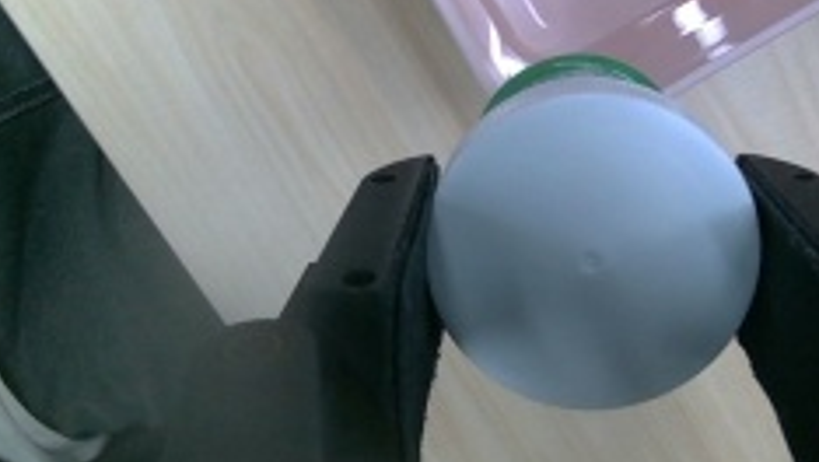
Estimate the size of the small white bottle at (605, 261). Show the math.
Actual size ≈ 3.9 cm
Endpoints: (467, 137), (712, 357)
Size in pixels = √((712 - 467)² + (357 - 137)²) = 329 px
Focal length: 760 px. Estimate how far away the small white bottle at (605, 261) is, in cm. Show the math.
Distance from the camera = focal length × actual size / size in pixels = 760 × 3.9 / 329 = 9.0 cm
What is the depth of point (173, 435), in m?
0.058
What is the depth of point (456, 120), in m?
0.303
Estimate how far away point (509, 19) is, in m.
0.294
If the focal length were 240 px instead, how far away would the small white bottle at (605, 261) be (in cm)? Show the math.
Distance from the camera = focal length × actual size / size in pixels = 240 × 3.9 / 329 = 2.8 cm
